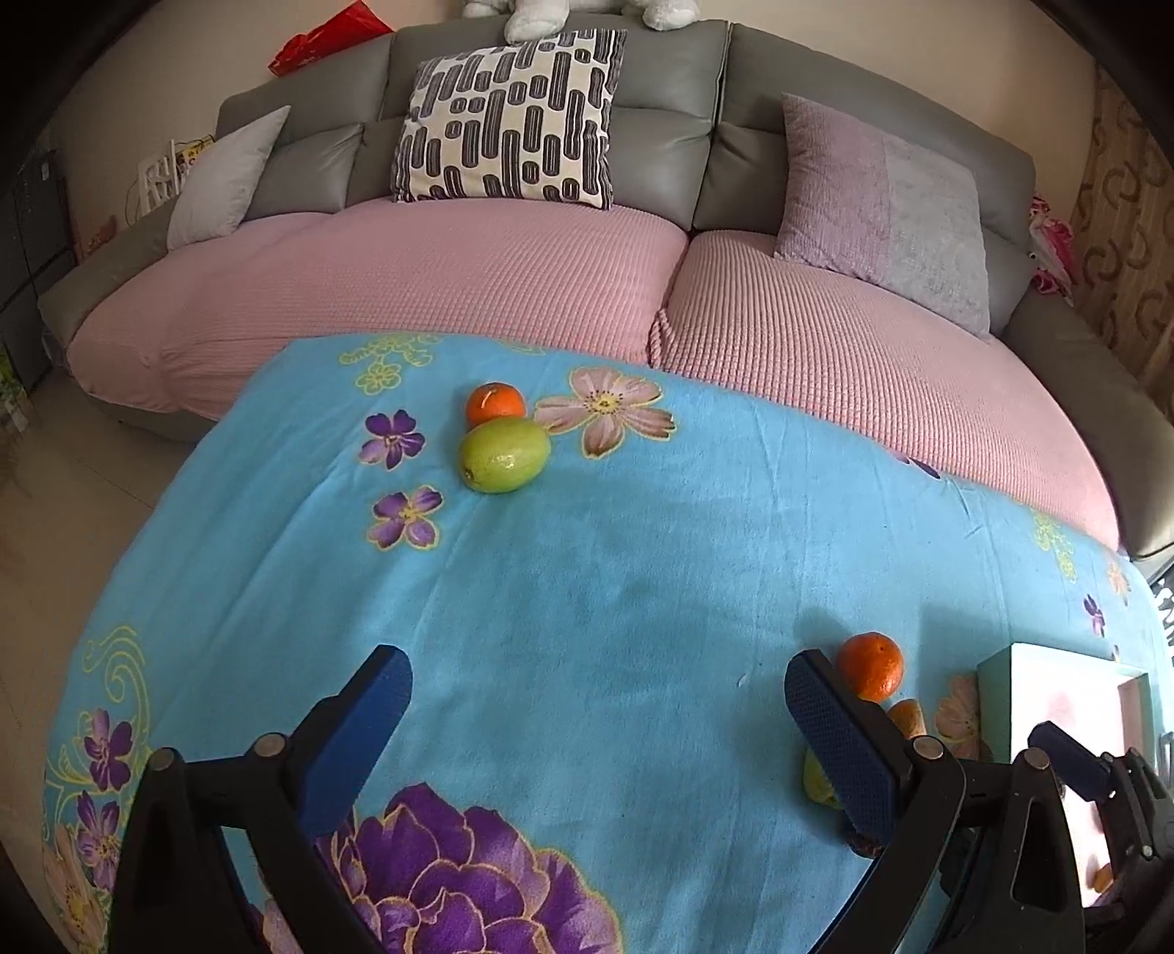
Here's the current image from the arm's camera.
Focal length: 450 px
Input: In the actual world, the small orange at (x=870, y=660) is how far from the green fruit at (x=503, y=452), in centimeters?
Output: Around 20.8 centimeters.
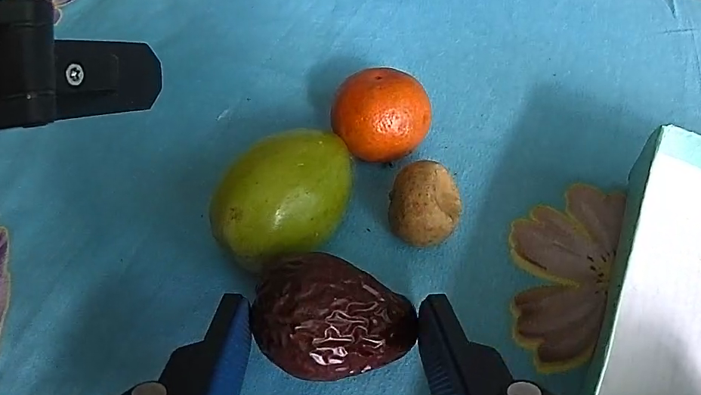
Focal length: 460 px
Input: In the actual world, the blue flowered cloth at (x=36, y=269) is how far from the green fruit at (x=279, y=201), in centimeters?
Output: Around 10.9 centimeters.
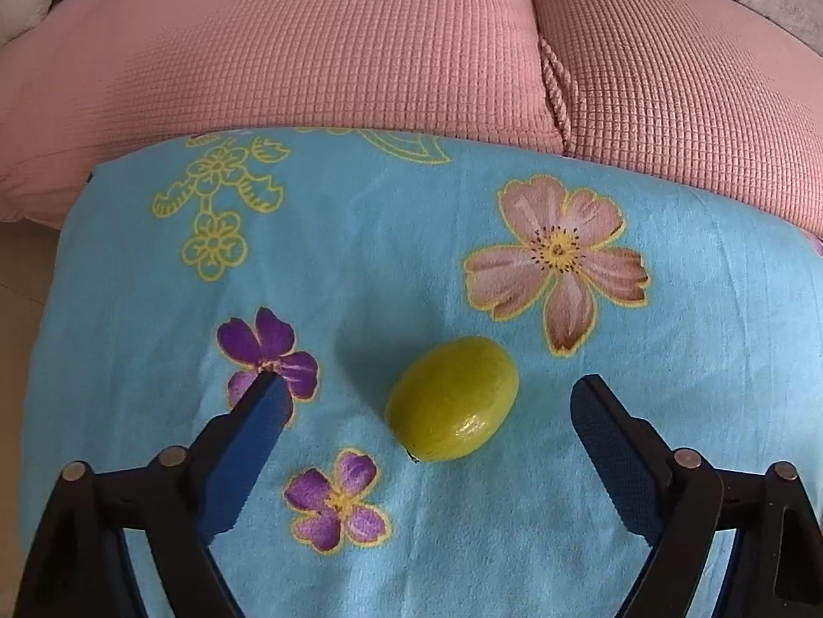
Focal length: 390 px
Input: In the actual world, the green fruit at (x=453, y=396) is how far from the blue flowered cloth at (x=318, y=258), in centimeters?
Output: Around 8.5 centimeters.
